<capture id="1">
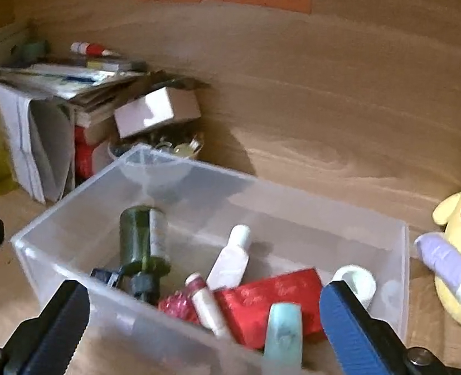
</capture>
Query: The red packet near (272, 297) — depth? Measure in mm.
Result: 245 mm
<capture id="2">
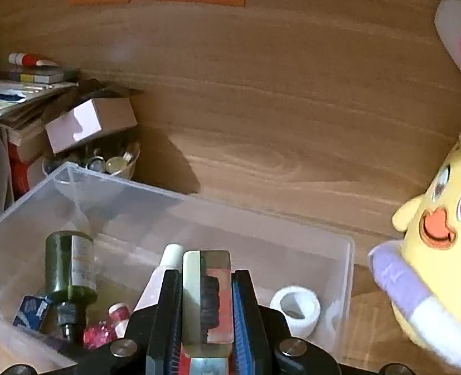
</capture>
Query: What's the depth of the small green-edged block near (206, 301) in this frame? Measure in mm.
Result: 106 mm
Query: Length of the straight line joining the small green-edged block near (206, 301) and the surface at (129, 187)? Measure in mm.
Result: 190 mm
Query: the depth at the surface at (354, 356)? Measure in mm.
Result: 236 mm
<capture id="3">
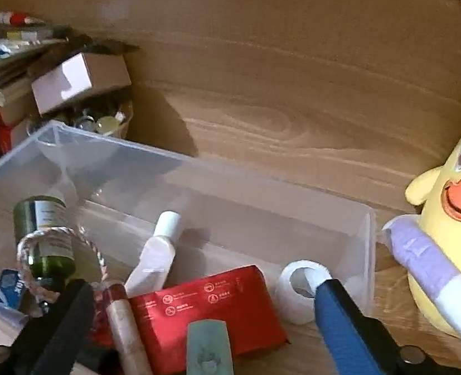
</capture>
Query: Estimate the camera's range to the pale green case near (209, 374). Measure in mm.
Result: 159 mm
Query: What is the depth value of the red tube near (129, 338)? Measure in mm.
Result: 171 mm
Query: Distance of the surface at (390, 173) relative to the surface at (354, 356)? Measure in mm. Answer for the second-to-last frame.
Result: 176 mm
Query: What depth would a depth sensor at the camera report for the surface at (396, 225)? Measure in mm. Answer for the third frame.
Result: 228 mm
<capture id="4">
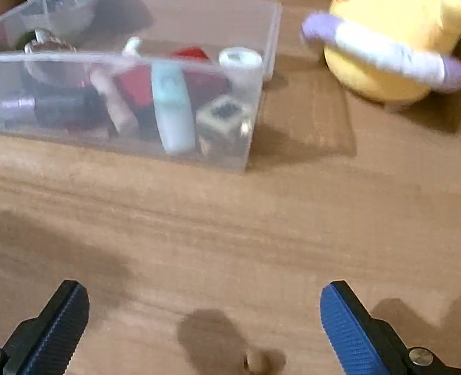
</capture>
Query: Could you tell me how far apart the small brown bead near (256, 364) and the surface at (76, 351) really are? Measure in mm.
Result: 80 mm
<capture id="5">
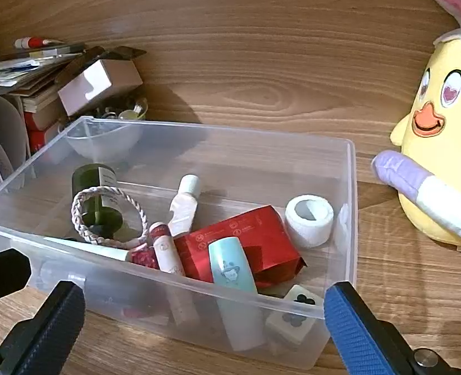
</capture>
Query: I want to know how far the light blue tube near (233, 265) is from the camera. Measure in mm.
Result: 213 mm
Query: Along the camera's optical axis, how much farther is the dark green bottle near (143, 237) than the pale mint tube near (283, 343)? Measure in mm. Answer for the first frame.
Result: 54 mm
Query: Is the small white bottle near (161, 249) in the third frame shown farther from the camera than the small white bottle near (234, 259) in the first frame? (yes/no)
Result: no
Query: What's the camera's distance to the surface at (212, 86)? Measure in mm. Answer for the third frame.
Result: 318 mm
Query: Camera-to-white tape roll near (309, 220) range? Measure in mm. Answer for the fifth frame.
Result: 276 mm
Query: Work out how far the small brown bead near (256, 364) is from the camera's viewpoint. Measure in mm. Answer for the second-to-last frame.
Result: 133 mm
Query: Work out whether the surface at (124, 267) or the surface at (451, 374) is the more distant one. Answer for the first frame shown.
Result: the surface at (124, 267)
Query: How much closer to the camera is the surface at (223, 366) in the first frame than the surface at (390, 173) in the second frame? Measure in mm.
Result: 142 mm
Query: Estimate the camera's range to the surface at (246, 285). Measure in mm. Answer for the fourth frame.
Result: 165 mm
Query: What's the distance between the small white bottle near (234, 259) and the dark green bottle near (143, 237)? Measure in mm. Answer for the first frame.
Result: 80 mm
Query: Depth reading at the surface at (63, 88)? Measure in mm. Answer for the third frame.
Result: 277 mm
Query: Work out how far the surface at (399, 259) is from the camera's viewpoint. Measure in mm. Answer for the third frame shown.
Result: 206 mm
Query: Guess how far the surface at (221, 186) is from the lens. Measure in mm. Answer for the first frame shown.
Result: 309 mm
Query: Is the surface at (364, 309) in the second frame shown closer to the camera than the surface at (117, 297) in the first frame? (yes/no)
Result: no
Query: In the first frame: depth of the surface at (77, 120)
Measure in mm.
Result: 350 mm
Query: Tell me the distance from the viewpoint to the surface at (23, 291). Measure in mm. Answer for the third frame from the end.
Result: 201 mm
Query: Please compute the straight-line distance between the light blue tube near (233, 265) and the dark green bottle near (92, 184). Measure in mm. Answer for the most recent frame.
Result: 136 mm
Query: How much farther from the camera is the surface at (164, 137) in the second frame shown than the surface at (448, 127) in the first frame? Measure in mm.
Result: 77 mm
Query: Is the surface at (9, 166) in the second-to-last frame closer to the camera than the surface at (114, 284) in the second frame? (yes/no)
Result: yes
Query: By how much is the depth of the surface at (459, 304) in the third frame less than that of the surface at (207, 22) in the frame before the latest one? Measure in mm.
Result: 148 mm
